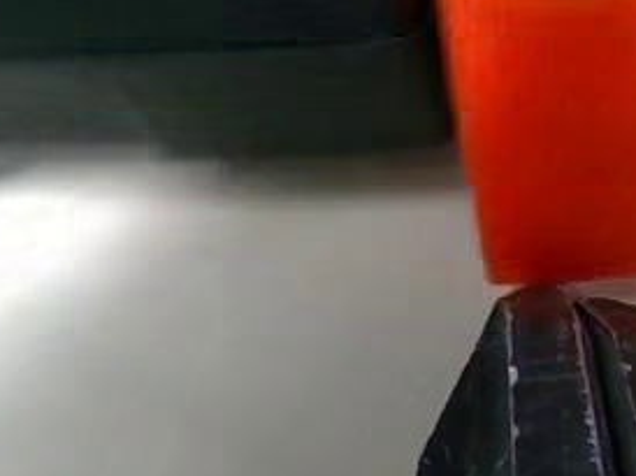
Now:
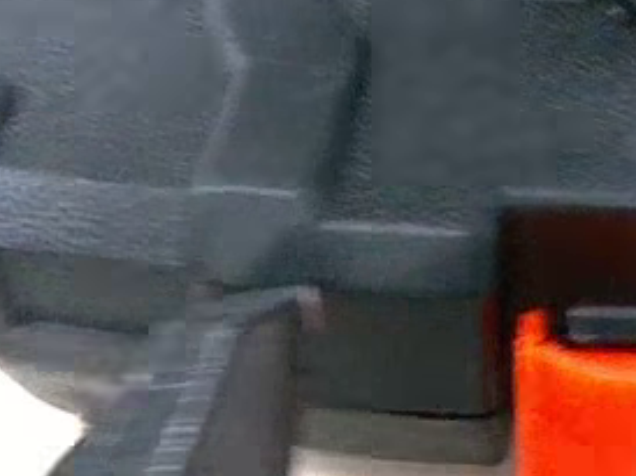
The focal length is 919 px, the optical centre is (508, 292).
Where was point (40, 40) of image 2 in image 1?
out of view
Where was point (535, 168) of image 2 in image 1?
out of view
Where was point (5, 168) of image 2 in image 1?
out of view
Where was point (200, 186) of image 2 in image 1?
out of view
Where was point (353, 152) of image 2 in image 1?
out of view
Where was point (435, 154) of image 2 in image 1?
out of view
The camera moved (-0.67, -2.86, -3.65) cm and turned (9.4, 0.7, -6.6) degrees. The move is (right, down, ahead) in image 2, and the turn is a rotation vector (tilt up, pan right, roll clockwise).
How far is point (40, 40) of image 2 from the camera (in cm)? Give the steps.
Same point in image 1: out of view, so can't triangulate
Depth by eye ≈ 13.6 cm
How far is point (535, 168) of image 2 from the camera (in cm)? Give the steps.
Same point in image 1: out of view, so can't triangulate
Depth by eye ≈ 11.7 cm
